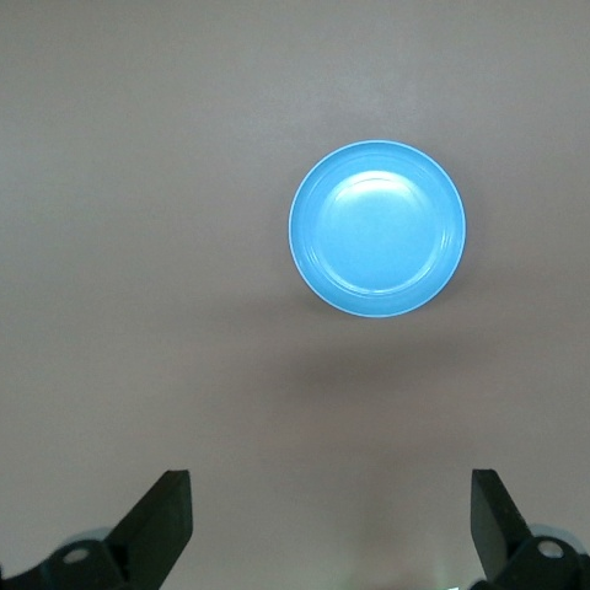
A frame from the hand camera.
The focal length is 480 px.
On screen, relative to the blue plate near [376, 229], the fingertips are lower.
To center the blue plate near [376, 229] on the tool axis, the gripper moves 3 cm to the right and 11 cm up.
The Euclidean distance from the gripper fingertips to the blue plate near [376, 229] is 41 cm.
